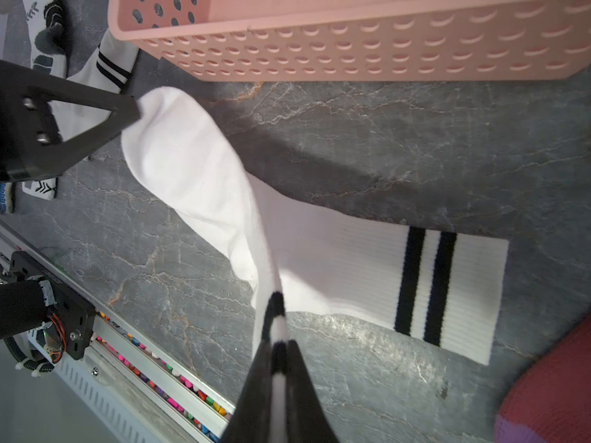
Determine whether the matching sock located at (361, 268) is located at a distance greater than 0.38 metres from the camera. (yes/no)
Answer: No.
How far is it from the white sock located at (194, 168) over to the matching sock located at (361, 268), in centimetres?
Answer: 13.9 centimetres.
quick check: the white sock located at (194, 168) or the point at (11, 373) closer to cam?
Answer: The white sock located at (194, 168).
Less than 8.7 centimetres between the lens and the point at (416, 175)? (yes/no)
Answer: No.
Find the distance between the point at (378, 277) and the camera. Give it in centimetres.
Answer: 18.9 centimetres.
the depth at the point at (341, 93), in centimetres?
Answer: 19.4 centimetres.
